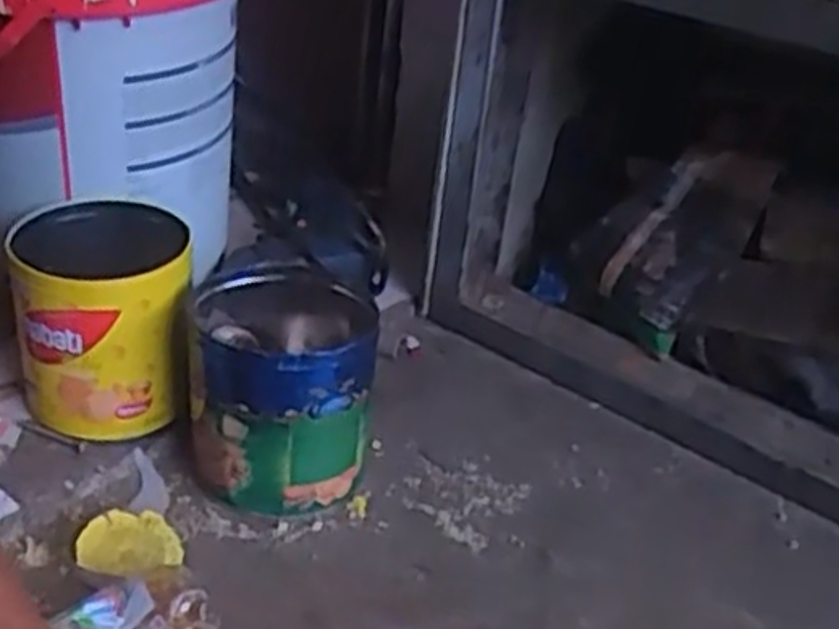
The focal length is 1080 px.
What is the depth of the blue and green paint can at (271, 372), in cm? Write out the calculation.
Opposite edges: (282, 264), (282, 516)
Physical size ≈ 21.0 cm
Size in pixels = 516 - 264 = 252 px
Distance from the camera = focal length * physical size / size in pixels = 1080 * 21.0 / 252 = 90.0 cm
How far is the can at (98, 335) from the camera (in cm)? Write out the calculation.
Opposite edges: (98, 199), (98, 443)
Physical size ≈ 21.0 cm
Size in pixels = 443 - 199 = 244 px
Distance from the camera = focal length * physical size / size in pixels = 1080 * 21.0 / 244 = 93.0 cm
